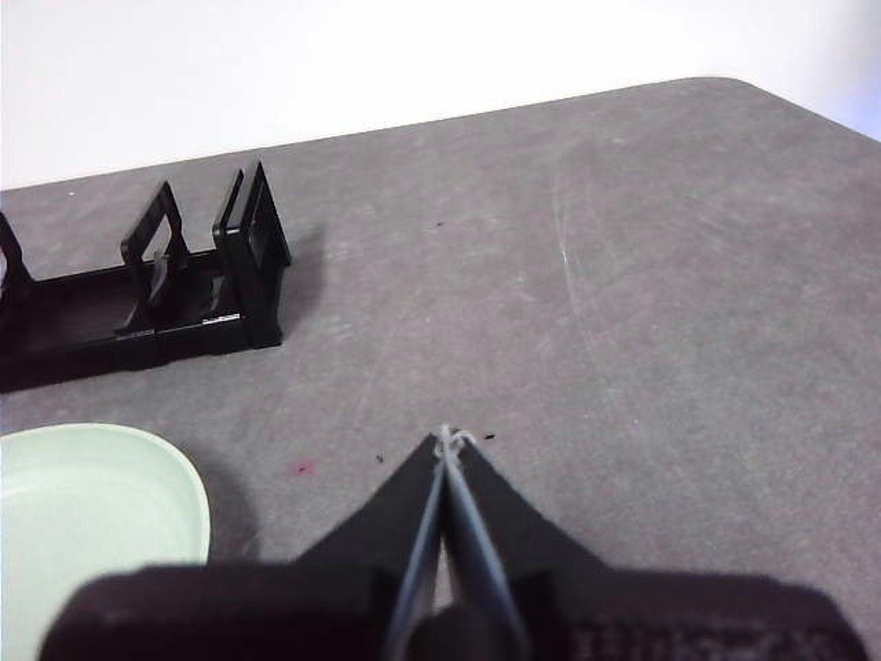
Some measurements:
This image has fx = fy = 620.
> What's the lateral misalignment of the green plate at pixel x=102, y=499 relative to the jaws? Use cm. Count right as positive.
-16.4
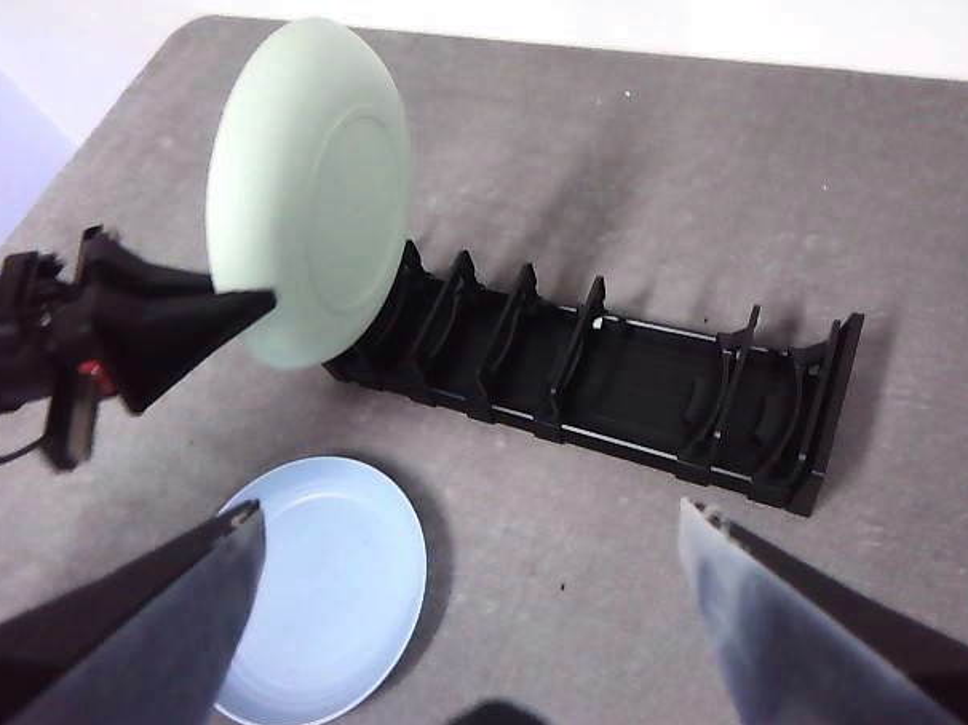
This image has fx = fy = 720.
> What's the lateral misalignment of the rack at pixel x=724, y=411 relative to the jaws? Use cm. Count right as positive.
15.8
